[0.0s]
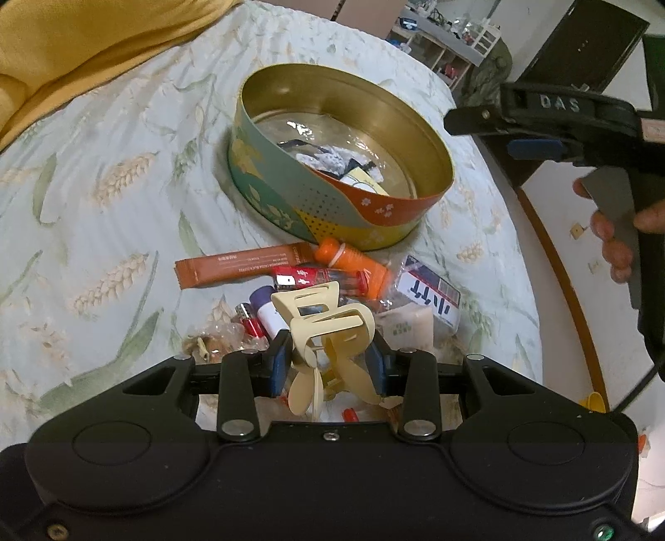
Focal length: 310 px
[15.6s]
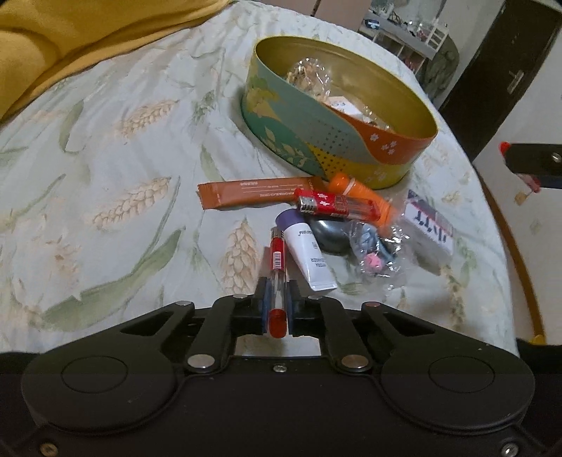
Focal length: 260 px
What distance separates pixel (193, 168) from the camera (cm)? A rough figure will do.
About 23 centimetres.
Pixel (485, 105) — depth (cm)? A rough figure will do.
About 161 centimetres.
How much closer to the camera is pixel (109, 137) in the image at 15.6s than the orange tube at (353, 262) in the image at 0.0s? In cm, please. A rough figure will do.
8 centimetres.
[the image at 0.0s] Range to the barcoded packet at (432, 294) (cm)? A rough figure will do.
About 30 centimetres.
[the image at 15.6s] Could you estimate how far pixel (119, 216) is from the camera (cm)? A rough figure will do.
About 18 centimetres.
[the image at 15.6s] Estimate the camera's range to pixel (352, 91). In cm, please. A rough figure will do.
About 42 centimetres.
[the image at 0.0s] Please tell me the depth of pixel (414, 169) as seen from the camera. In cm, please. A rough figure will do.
About 43 centimetres.
